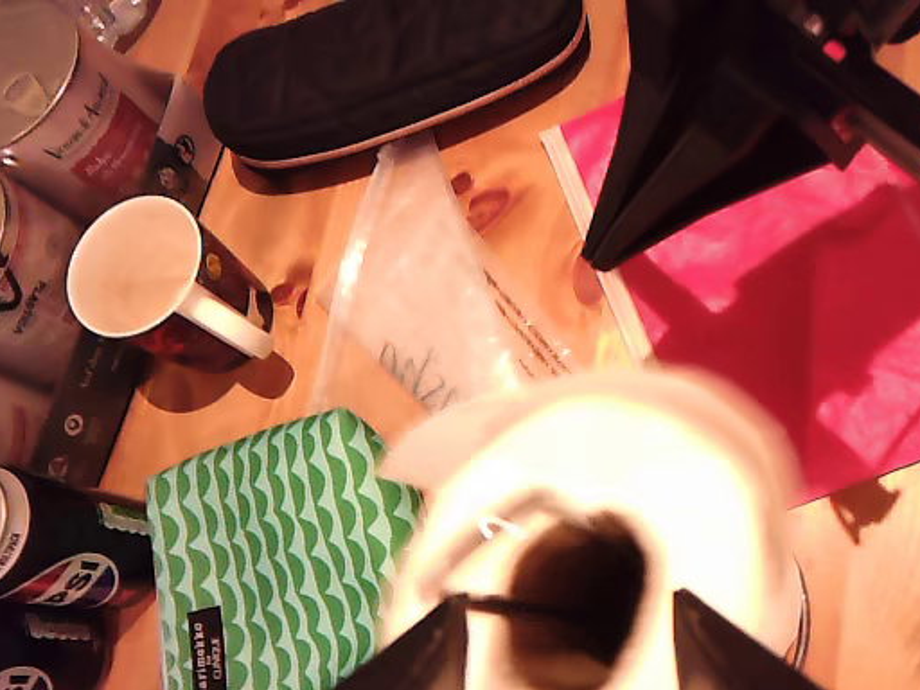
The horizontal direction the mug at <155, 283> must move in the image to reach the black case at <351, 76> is right.
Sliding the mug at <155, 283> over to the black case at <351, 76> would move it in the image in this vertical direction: up.
